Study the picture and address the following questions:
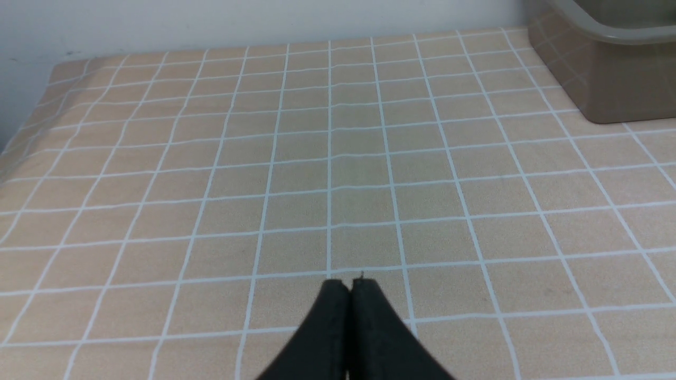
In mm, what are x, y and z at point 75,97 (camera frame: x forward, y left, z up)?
(478, 263, 99)

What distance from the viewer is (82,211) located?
1.150 ft

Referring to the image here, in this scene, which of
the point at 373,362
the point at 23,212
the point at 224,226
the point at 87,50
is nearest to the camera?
the point at 373,362

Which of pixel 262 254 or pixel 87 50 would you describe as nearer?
pixel 262 254

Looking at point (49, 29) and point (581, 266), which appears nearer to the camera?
point (581, 266)

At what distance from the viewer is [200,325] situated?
0.890ft

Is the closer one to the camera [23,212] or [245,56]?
[23,212]

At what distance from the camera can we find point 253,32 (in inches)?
21.94

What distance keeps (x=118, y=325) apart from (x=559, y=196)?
0.958ft

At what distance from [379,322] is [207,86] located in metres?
0.429

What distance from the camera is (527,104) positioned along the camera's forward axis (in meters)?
0.410

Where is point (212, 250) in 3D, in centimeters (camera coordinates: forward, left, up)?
(31.4, 8.4, -3.6)

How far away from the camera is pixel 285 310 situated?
275 millimetres

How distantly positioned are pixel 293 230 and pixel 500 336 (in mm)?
145

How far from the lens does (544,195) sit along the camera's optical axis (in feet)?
1.078

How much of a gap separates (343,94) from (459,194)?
167mm

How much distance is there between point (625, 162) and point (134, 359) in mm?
347

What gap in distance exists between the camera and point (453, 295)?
275 millimetres

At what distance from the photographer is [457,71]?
0.459 m

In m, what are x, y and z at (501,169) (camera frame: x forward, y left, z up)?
(0.352, -0.120, 0.020)

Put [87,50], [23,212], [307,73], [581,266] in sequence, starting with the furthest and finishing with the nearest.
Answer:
[87,50]
[307,73]
[23,212]
[581,266]

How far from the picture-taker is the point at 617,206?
315mm

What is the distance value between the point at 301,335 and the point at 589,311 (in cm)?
22.7
